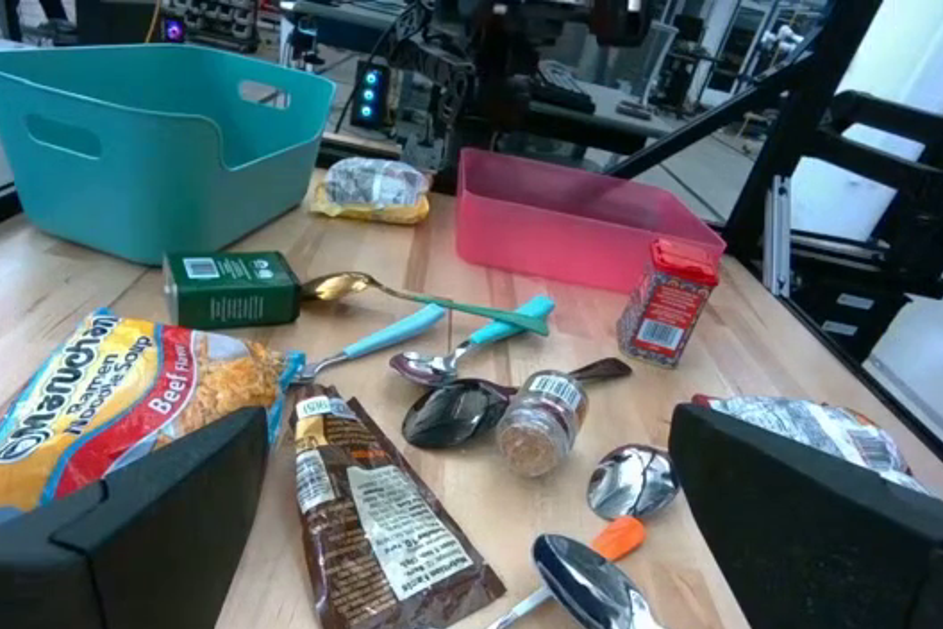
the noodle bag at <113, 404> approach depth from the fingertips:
122 mm
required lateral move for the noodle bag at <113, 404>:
left
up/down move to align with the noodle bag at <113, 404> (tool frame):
down: 59 mm
